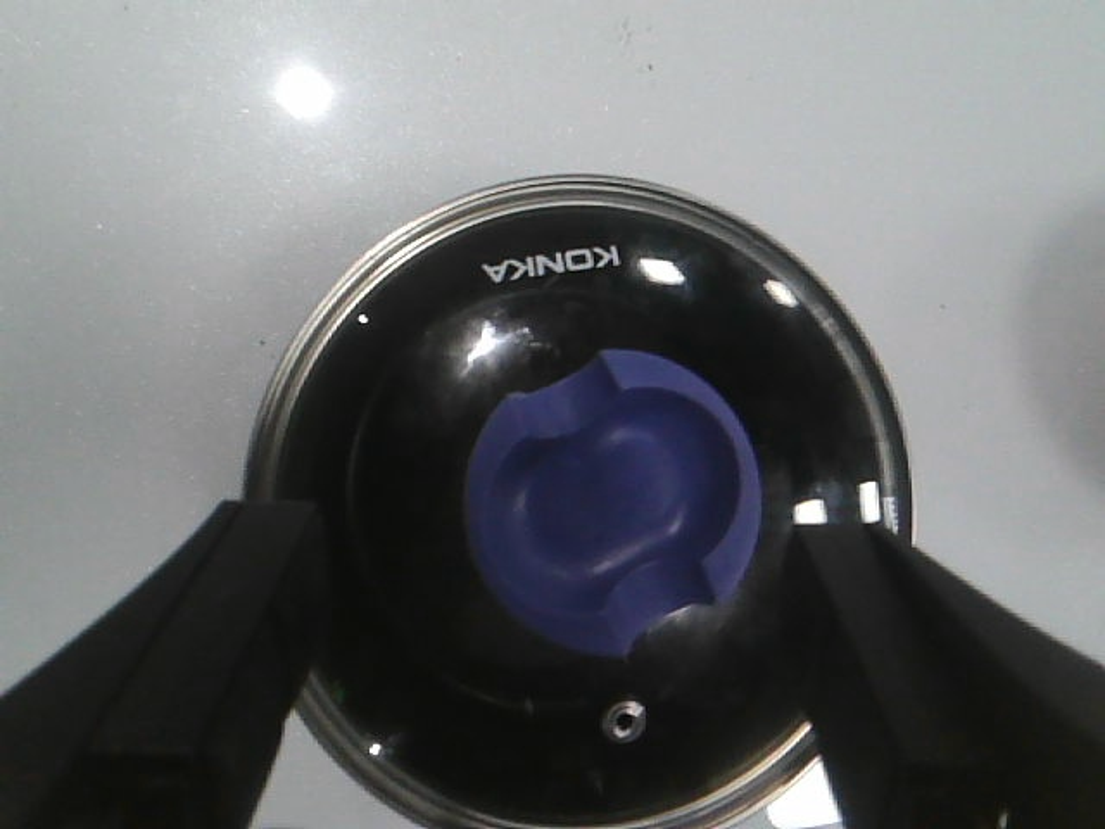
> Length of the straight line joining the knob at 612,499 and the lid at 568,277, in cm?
6.5 centimeters
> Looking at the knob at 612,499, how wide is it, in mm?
About 61 millimeters.
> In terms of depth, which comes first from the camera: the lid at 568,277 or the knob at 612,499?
That's the knob.
